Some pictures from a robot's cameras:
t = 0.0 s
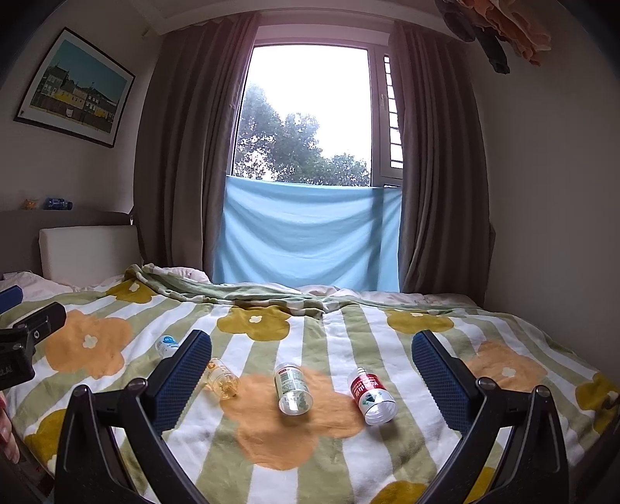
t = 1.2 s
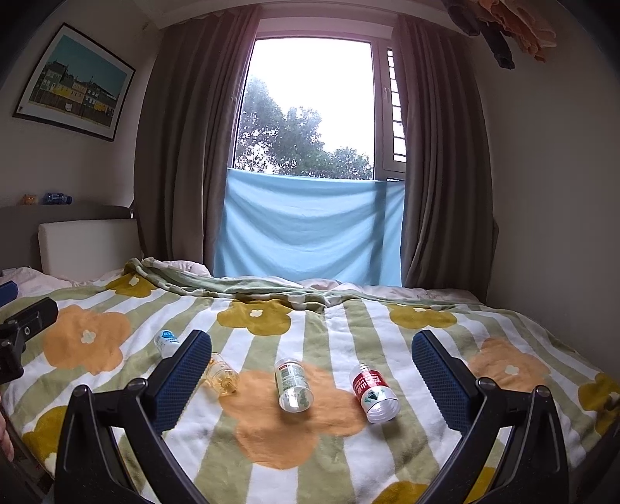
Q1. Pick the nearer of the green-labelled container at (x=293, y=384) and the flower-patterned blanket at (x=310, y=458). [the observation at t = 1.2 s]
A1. flower-patterned blanket

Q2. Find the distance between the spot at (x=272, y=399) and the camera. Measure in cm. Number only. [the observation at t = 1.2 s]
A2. 40.1

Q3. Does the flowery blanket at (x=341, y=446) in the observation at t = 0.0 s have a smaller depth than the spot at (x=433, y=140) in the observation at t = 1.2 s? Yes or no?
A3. yes

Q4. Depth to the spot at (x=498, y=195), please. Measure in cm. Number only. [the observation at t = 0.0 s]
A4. 99.2

